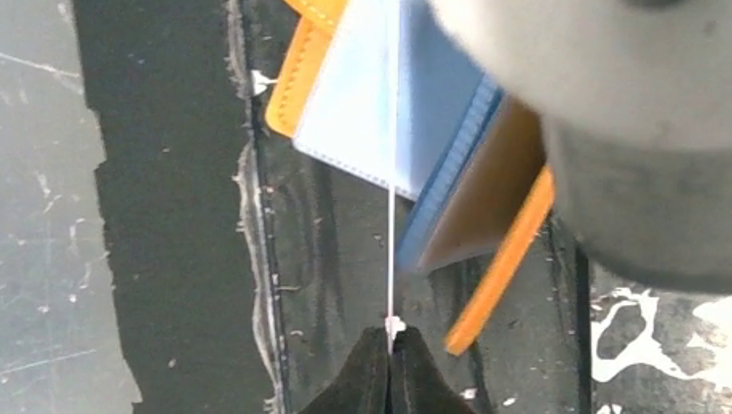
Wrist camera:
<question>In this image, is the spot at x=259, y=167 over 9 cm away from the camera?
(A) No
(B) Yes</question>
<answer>(B)</answer>
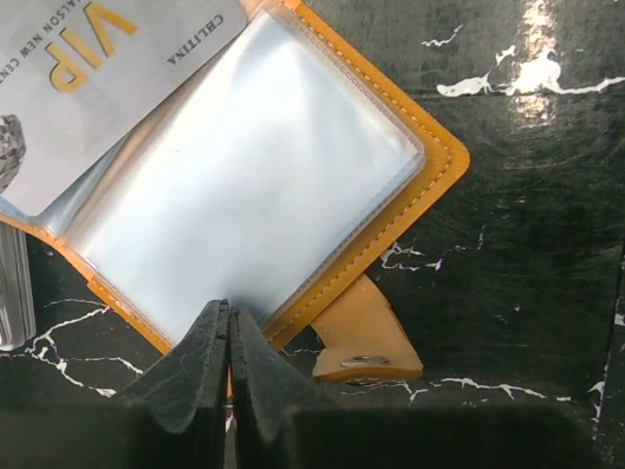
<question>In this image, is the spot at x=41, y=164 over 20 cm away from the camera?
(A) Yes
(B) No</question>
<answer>(B)</answer>
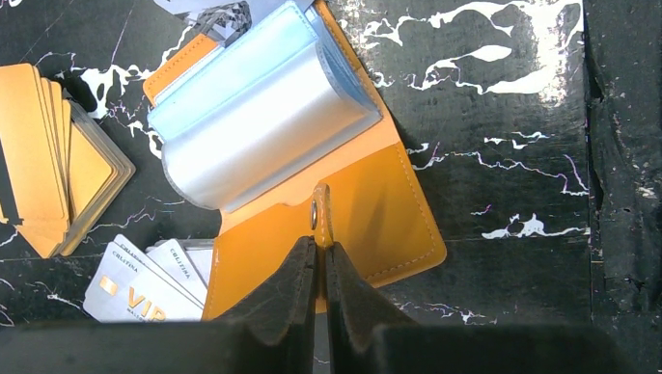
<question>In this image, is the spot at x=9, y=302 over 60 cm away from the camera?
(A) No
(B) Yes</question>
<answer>(A)</answer>
